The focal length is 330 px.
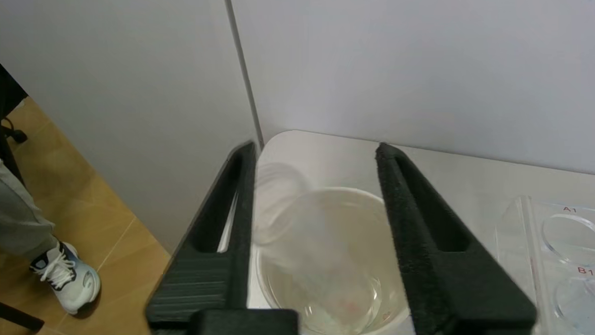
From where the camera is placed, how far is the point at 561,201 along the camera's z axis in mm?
275

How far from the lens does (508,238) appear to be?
251 mm

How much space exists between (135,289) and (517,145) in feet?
3.930

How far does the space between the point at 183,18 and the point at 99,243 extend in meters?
1.227

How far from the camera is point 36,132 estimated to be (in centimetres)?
169.4

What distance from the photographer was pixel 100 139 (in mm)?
563

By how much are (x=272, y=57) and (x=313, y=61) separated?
4.1 centimetres

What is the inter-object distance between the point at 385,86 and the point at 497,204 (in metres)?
0.140

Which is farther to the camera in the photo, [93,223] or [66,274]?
[93,223]

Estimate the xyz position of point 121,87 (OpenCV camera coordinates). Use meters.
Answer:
(-0.235, -0.106, 0.425)

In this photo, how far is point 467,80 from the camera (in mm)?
263

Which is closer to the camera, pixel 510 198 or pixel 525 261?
pixel 525 261

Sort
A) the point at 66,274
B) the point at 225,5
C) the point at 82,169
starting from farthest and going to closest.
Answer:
the point at 82,169 > the point at 66,274 > the point at 225,5

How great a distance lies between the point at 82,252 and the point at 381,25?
139.1 centimetres

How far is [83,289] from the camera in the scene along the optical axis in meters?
1.077

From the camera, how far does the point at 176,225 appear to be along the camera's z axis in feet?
2.583

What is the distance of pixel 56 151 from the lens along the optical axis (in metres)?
1.592

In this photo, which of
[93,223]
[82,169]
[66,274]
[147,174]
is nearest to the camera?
[147,174]

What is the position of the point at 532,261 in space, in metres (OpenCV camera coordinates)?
(0.157, 0.063, 0.222)

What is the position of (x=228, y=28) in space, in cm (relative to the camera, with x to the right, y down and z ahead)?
(-6.3, -12.7, 29.3)

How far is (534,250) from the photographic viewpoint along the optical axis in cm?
22.8

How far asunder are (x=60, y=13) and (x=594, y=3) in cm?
47.7

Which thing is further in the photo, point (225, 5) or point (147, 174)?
point (147, 174)
